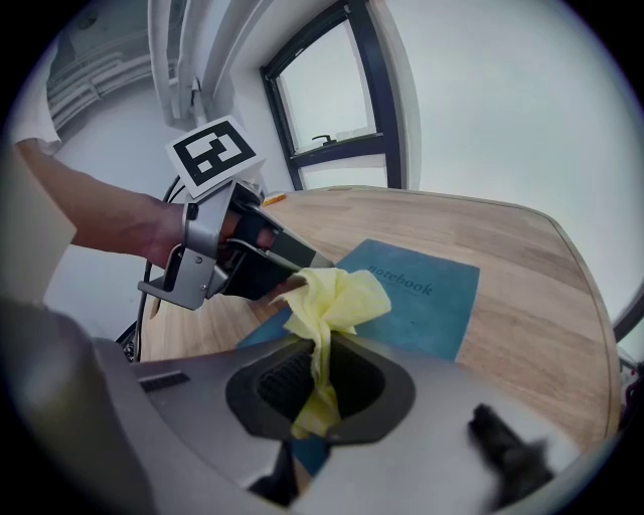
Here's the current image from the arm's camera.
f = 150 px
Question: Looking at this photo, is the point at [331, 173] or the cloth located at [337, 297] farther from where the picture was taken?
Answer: The point at [331, 173], it's more distant.

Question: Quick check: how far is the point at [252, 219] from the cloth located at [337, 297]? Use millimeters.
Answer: Roughly 92 millimeters.

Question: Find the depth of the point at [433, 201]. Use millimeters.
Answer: Close to 300 millimeters.

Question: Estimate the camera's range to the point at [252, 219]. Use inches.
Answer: It's about 4.6 inches away.

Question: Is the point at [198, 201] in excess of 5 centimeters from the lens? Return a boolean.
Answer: true

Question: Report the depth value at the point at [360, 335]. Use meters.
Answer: Somewhere near 0.112 meters.

